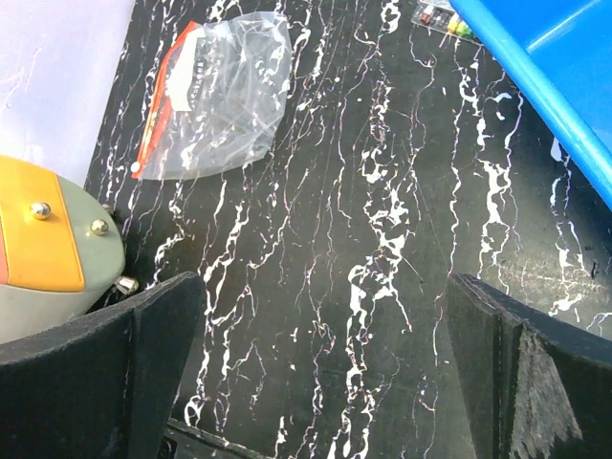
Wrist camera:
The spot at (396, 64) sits 47 cm from the camera.
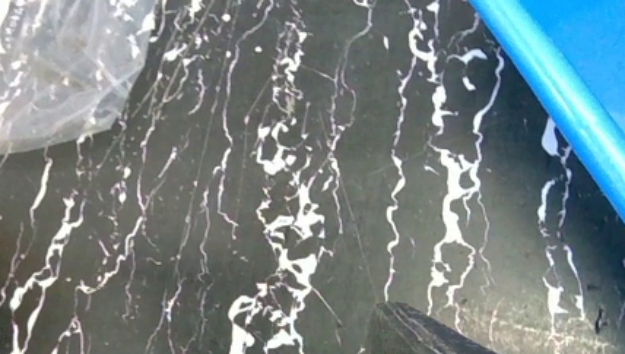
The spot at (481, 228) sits 41 cm from the camera.
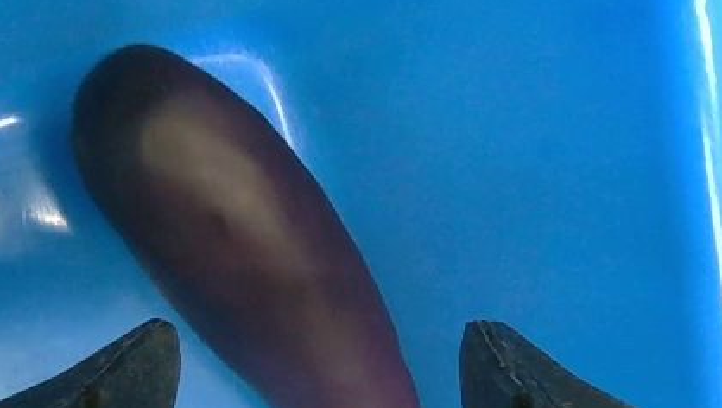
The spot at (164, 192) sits 16 cm from the camera.
